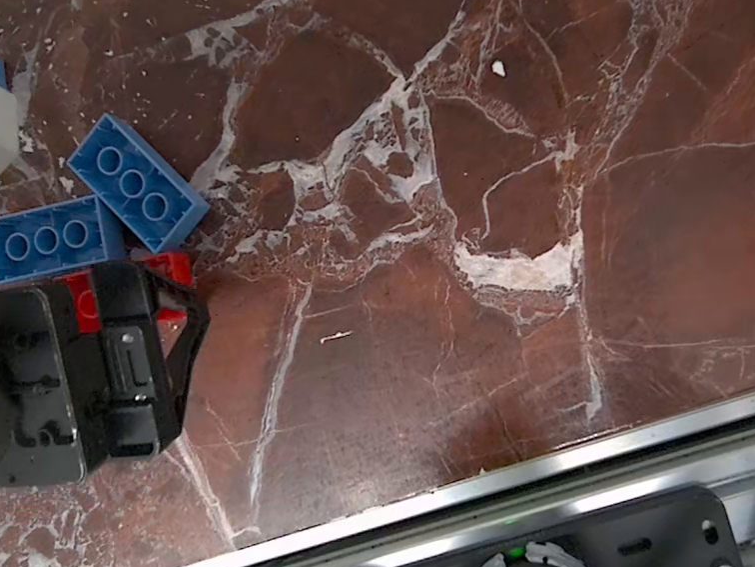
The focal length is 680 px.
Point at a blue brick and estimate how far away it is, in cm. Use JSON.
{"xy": [132, 179], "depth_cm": 34.0}
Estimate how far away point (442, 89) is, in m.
0.339
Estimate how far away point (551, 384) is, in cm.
33.5
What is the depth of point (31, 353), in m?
0.228
